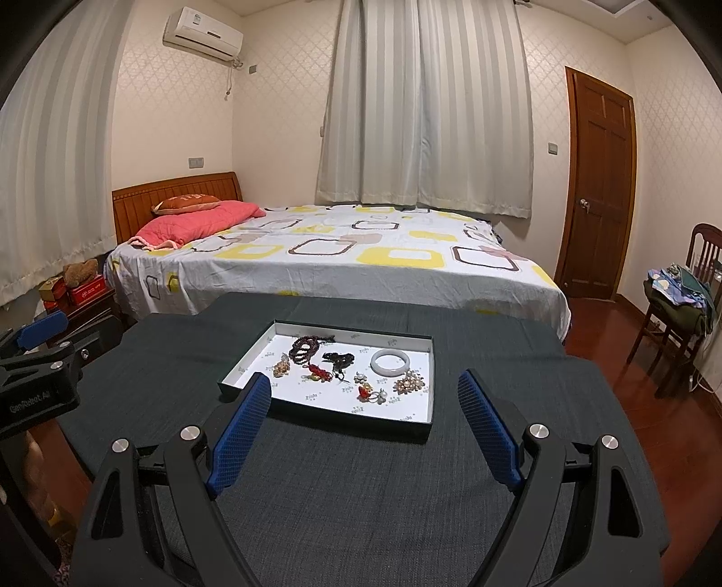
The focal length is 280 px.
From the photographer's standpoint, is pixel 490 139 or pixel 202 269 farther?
pixel 490 139

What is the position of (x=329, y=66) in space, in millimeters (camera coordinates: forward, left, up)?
(1619, 285, 1909)

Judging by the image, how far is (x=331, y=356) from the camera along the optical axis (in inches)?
19.01

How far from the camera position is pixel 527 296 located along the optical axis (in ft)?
2.203

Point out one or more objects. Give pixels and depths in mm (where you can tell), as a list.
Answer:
- pale white bangle [391, 362]
- red ornament [364, 392]: 413 mm
- red knotted charm [319, 374]: 446 mm
- bench [361, 488]: 271 mm
- bed [343, 262]: 789 mm
- gold-coloured brooch [409, 384]: 428 mm

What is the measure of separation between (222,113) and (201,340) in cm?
231.8

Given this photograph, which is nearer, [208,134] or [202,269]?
[202,269]

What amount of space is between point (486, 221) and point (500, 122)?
0.788 metres

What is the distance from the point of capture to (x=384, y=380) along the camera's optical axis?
444mm

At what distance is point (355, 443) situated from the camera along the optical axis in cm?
33.2

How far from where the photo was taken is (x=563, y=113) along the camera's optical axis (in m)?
1.359

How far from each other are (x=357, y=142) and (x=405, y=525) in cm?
215.9

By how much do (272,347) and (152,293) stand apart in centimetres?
88.3

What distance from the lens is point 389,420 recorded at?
0.327 m

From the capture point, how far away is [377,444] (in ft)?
1.084

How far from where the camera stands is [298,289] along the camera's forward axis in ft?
2.657

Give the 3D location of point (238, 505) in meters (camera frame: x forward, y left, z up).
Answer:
(0.232, 0.146, -0.236)

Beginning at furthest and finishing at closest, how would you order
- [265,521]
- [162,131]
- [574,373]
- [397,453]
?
[162,131] > [574,373] > [397,453] > [265,521]
